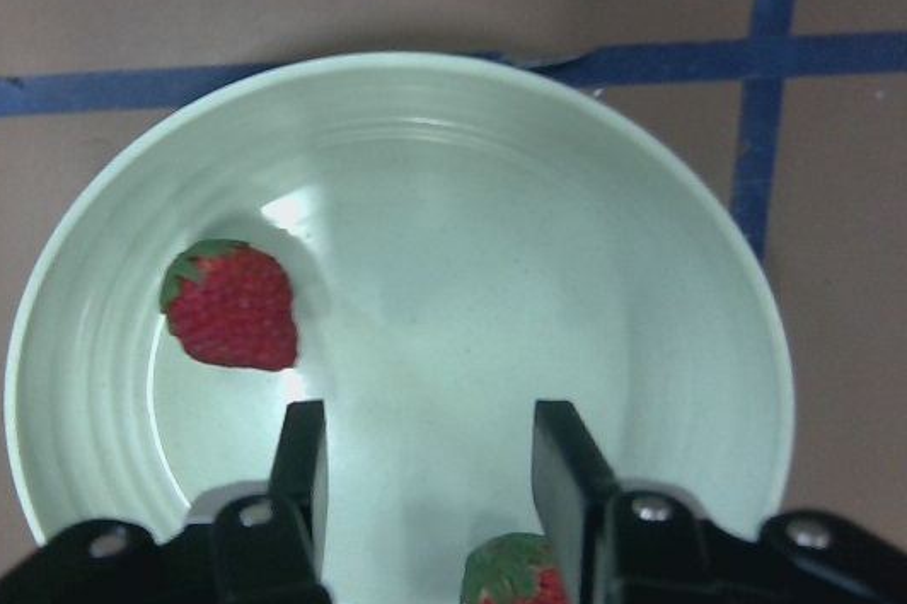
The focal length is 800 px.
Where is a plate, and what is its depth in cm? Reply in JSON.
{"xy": [491, 246], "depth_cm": 20.2}
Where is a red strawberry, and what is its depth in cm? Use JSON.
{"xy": [227, 296], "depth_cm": 19.6}
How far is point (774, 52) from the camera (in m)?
0.19
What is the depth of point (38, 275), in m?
0.19
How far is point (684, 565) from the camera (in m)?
0.10
